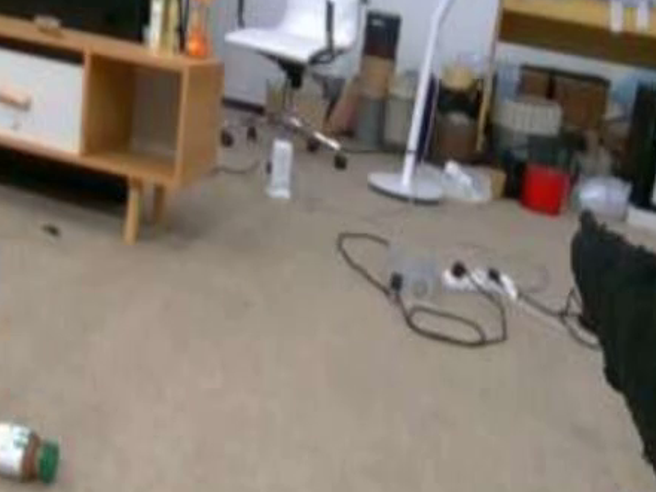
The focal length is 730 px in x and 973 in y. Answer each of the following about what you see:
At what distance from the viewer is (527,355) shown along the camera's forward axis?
5.887 ft

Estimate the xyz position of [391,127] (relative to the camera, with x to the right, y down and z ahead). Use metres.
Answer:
(0.340, -0.505, 4.142)

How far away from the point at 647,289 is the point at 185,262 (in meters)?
1.81

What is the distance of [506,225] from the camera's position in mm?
3034

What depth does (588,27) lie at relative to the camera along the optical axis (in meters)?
3.71

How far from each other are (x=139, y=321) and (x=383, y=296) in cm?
73.1

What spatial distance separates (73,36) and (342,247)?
3.077 feet

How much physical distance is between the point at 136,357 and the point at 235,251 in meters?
0.72

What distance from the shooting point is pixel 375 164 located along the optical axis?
3.71 metres

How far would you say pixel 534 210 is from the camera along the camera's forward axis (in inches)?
134.80

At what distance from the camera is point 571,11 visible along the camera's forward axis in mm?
3675

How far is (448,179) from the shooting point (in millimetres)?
3288

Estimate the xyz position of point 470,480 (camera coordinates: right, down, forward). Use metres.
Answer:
(0.230, 0.291, 1.228)

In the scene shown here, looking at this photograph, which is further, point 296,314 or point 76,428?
point 296,314

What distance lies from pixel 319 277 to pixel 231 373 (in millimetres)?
668

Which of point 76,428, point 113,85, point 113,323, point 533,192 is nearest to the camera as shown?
point 76,428

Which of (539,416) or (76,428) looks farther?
(539,416)

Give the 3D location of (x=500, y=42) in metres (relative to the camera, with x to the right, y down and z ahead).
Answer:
(0.936, -0.854, 4.180)

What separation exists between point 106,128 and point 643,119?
2875 millimetres

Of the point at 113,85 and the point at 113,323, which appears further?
the point at 113,85

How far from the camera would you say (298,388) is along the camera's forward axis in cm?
138.6

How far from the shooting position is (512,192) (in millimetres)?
3605

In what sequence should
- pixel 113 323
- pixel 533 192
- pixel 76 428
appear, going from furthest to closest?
1. pixel 533 192
2. pixel 113 323
3. pixel 76 428
